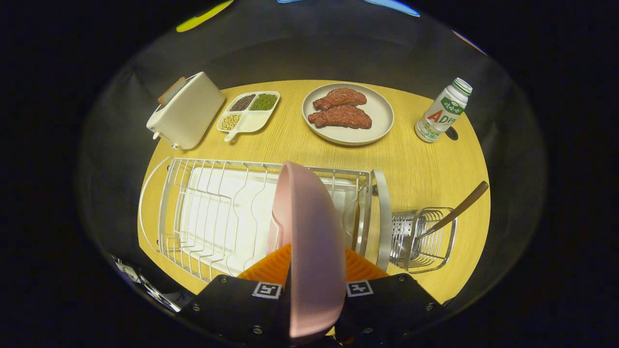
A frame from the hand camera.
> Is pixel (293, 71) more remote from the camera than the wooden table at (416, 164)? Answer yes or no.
yes
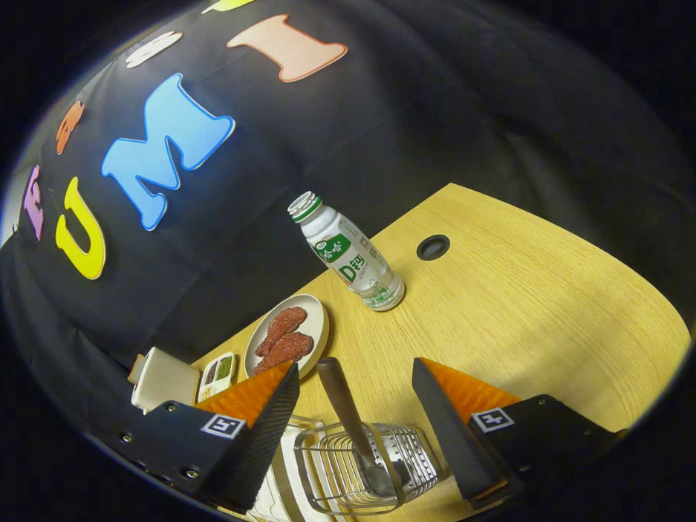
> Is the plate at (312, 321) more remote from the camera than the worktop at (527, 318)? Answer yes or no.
yes
